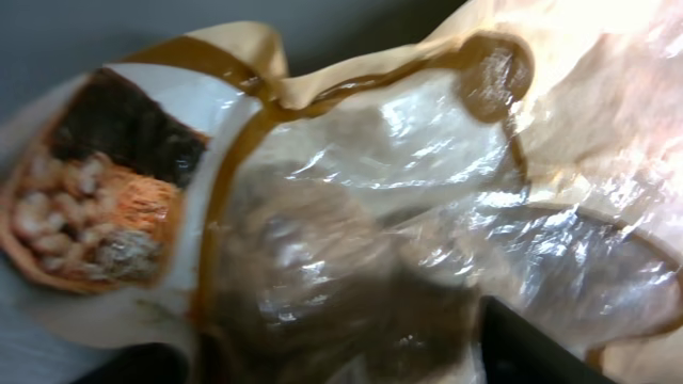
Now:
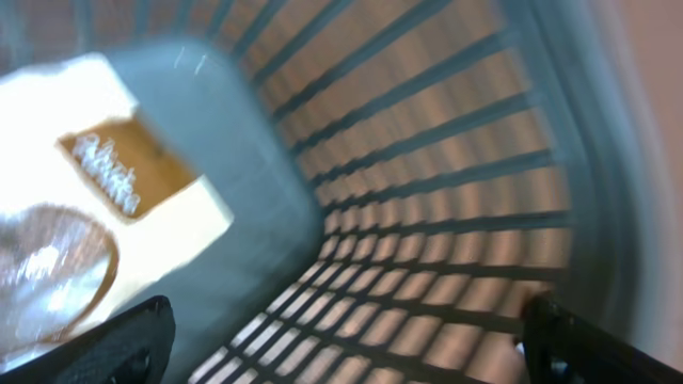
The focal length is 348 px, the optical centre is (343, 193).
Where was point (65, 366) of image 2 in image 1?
on the gripper
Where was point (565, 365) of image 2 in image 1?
on the gripper
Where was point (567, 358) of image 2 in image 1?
on the gripper
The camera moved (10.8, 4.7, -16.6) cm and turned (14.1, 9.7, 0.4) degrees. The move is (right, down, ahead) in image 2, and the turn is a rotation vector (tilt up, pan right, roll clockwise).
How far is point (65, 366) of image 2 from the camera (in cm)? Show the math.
In image 1: it moves with the camera, so can't triangulate
Estimated depth ≈ 5.9 cm
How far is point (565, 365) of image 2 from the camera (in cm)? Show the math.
In image 1: it moves with the camera, so can't triangulate
Estimated depth ≈ 7.1 cm
